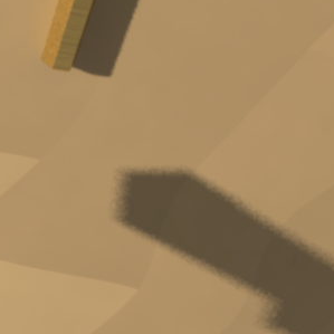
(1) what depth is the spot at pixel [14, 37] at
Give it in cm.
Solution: 16.6 cm
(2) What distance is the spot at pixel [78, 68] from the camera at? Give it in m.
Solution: 0.177 m
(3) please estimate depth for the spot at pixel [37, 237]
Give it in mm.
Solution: 211 mm
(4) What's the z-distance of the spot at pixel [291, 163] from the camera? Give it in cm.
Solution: 22.7 cm
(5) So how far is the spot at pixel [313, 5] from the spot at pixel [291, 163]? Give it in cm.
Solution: 5.7 cm
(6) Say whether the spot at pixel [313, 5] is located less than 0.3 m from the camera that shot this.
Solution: yes
